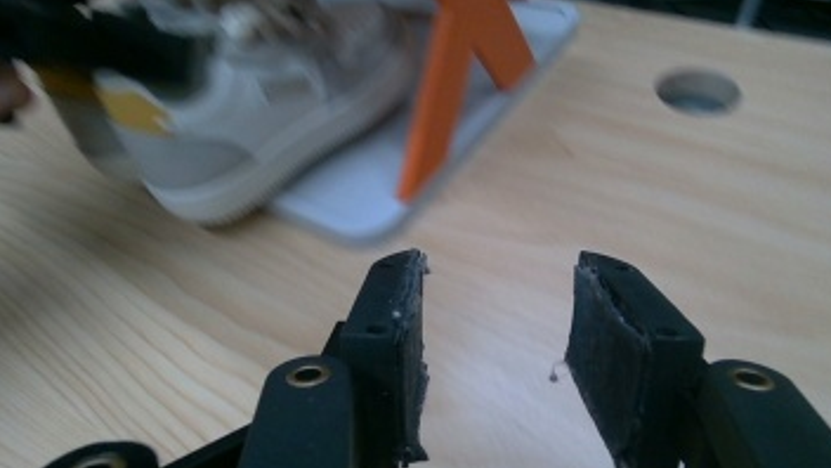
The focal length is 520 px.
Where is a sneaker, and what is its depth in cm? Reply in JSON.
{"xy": [310, 65], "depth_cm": 24.5}
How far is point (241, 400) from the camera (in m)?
0.212
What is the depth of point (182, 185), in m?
0.242
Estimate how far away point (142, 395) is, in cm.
21.8
